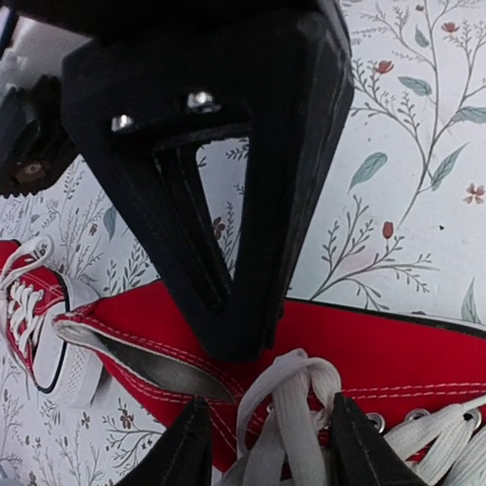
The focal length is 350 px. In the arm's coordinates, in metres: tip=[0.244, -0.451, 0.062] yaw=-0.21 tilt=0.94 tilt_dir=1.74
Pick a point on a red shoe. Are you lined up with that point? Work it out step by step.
Red shoe: at (24, 294)
Spot straight below the gripper: (273, 412)
Gap right in the picture ≈ -0.207 m
Gap up in the picture ≈ 0.055 m
Picture right, in the arm's axes = (cos(yaw), sin(yaw)) = (cos(-0.21), sin(-0.21)) = (0.978, -0.208)
Picture up, in the arm's axes = (-sin(yaw), cos(yaw)) = (0.208, 0.978)
Move = gap right · picture right + gap up · picture up = -0.207 · (0.978, -0.208) + 0.055 · (0.208, 0.978) = (-0.191, 0.097) m
Goal = tip + move = (0.244, -0.451) + (-0.191, 0.097) = (0.053, -0.354) m
Length of the move = √((-0.191)² + 0.097²) = 0.214 m
Lined up (within 0.02 m)? 0.214 ≥ 0.02, so no
